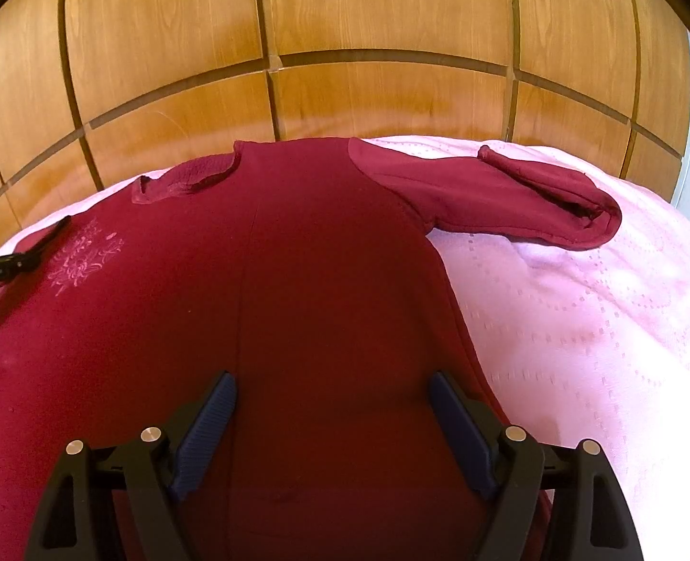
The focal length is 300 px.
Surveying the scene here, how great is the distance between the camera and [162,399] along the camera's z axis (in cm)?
10.0

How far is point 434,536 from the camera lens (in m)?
0.06

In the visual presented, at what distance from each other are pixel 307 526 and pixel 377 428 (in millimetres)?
43

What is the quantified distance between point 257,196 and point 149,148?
1.167 ft

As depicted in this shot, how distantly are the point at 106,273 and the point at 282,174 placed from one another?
0.532 ft

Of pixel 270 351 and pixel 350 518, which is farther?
pixel 270 351

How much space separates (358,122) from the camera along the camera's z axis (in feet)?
1.33

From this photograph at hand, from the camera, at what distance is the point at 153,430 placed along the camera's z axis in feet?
0.21

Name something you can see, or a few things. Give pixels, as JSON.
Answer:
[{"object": "wooden panelling", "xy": [382, 27]}, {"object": "pink bedspread", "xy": [597, 338]}]

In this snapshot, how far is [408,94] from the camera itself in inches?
14.78

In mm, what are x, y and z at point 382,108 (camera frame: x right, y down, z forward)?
(58, -261, 391)

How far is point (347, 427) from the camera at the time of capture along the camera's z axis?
0.10 metres

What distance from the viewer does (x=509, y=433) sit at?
66mm

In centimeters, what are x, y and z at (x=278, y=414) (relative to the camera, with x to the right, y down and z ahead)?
(-2.4, 4.9, 9.8)

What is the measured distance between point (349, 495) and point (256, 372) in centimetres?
6.0

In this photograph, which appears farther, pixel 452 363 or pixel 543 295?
pixel 543 295

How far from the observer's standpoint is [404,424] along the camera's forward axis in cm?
9.5
